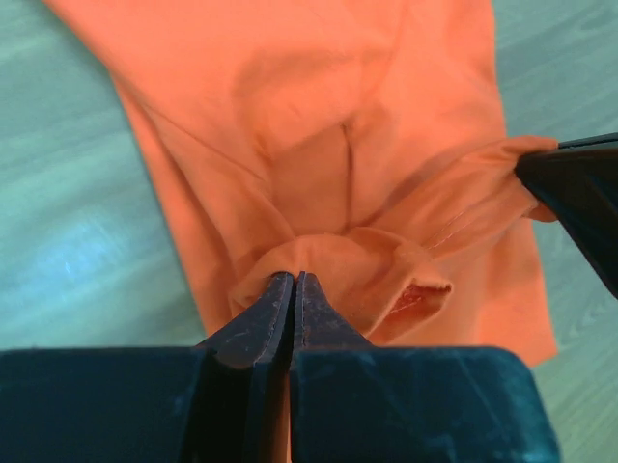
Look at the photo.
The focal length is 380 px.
Which has the larger distance to the camera, the spot at pixel x=468, y=331 or the spot at pixel x=560, y=277?
A) the spot at pixel x=468, y=331
B) the spot at pixel x=560, y=277
=> B
Order the spot at pixel x=409, y=265 and the spot at pixel x=276, y=332 by distance to the camera: which is closest?
A) the spot at pixel x=409, y=265
B) the spot at pixel x=276, y=332
=> B
Judging from the image, how far is the spot at pixel x=420, y=161 from the spot at pixel x=560, y=277?
A) 0.159 meters
B) 0.033 meters
C) 0.073 meters
=> A
